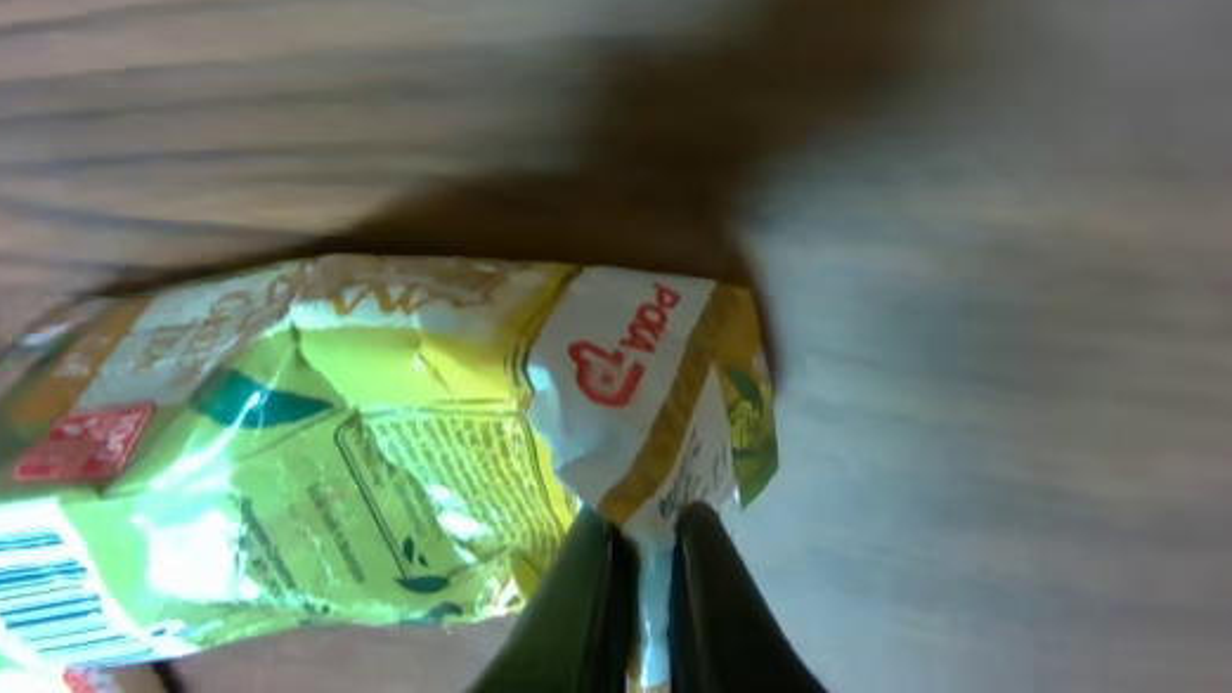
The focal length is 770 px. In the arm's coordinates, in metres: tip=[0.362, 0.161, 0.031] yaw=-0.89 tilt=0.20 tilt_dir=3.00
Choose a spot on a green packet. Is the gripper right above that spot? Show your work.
Green packet: pixel (301, 443)
Where the gripper would land: (682, 353)
Offset right in the picture ≈ -0.050 m
Offset up in the picture ≈ 0.002 m
Picture right, in the arm's axes = (cos(yaw), sin(yaw)) = (cos(-0.89), sin(-0.89)) = (0.629, -0.777)
Picture up, in the arm's axes = (-sin(yaw), cos(yaw)) = (0.777, 0.629)
Move = offset right · picture right + offset up · picture up = -0.050 · (0.629, -0.777) + 0.002 · (0.777, 0.629) = (-0.030, 0.040) m
Target = tip + move = (0.362, 0.161) + (-0.030, 0.040) = (0.332, 0.201) m
Distance to move = √((-0.030)² + 0.040²) = 0.050 m
Lined up (within 0.02 m)? 0.050 ≥ 0.02, so no
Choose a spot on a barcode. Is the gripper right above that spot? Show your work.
Barcode: pixel (36, 606)
Where the gripper would land: (682, 353)
Offset right in the picture ≈ -0.091 m
Offset up in the picture ≈ -0.023 m
Picture right, in the arm's axes = (cos(yaw), sin(yaw)) = (cos(-0.89), sin(-0.89)) = (0.629, -0.777)
Picture up, in the arm's axes = (-sin(yaw), cos(yaw)) = (0.777, 0.629)
Move = offset right · picture right + offset up · picture up = -0.091 · (0.629, -0.777) + (-0.023) · (0.777, 0.629) = (-0.075, 0.056) m
Target = tip + move = (0.362, 0.161) + (-0.075, 0.056) = (0.287, 0.217) m
Distance to move = √((-0.075)² + 0.056²) = 0.094 m
Lined up (within 0.02 m)? 0.094 ≥ 0.02, so no
